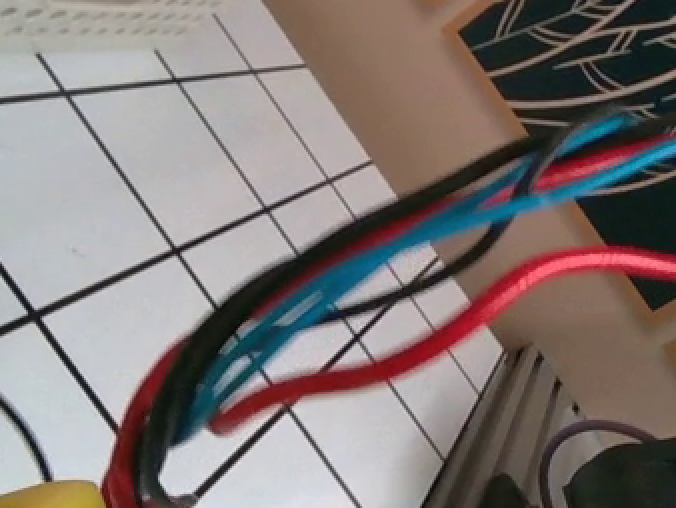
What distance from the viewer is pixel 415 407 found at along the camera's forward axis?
52.1cm

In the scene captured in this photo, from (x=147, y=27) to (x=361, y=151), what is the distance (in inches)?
9.80

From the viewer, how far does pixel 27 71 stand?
41.2 cm

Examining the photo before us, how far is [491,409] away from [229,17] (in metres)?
0.361

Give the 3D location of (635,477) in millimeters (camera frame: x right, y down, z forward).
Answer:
(152, 114, 393)

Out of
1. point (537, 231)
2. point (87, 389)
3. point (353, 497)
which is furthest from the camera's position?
point (537, 231)

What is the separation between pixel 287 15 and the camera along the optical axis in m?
0.744

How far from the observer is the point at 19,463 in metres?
0.298

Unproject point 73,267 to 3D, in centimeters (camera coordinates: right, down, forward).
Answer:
(-11.7, 0.6, 36.7)

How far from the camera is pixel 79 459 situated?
0.316m

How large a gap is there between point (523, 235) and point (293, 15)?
0.973 feet

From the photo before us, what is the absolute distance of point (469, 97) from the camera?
0.702 meters

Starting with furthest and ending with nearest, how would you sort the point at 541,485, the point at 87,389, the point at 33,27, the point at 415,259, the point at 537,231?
the point at 537,231 → the point at 415,259 → the point at 541,485 → the point at 33,27 → the point at 87,389

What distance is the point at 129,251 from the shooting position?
0.398m

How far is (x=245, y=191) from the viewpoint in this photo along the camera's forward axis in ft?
1.655

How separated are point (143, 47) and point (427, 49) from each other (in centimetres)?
29.5

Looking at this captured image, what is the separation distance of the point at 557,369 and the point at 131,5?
20.07 inches

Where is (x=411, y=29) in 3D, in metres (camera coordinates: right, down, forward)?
(0.067, -0.203, 0.706)

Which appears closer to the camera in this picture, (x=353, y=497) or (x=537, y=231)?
(x=353, y=497)

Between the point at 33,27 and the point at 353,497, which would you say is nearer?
the point at 33,27

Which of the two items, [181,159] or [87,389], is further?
[181,159]

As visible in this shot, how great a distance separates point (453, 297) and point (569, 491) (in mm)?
263

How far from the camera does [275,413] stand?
0.414 m
